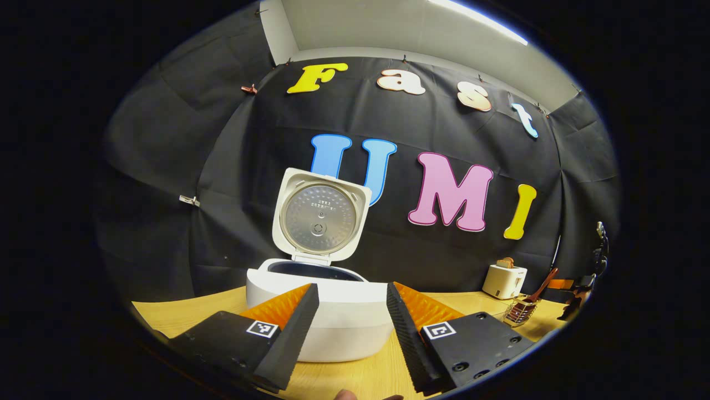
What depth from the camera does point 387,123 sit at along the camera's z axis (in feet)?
2.072

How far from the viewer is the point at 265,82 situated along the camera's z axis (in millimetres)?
696

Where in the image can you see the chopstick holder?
(518, 312)

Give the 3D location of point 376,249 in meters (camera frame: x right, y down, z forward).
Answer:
(0.082, 0.187, 0.651)

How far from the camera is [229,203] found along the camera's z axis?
0.631m

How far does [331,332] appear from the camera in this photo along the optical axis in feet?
0.494

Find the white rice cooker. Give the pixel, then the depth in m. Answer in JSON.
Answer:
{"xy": [327, 322], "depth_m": 0.150}

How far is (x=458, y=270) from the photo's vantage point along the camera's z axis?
0.625 m

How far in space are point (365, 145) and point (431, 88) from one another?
1.598 feet

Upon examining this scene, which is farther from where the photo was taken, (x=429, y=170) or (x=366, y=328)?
(x=429, y=170)

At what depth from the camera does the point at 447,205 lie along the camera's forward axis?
612 mm

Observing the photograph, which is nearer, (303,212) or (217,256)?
(303,212)

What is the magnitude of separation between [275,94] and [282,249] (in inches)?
34.06

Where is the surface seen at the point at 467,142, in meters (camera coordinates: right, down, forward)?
(0.470, -0.300, 0.593)

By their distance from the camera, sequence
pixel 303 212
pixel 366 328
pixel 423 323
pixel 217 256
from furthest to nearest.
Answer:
pixel 217 256, pixel 303 212, pixel 366 328, pixel 423 323

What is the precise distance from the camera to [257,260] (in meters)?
0.663

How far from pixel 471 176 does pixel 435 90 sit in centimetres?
49.0

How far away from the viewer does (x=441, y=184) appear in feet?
2.004

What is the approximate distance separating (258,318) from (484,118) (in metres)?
0.977

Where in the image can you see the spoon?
(534, 295)

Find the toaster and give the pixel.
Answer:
[503,280]
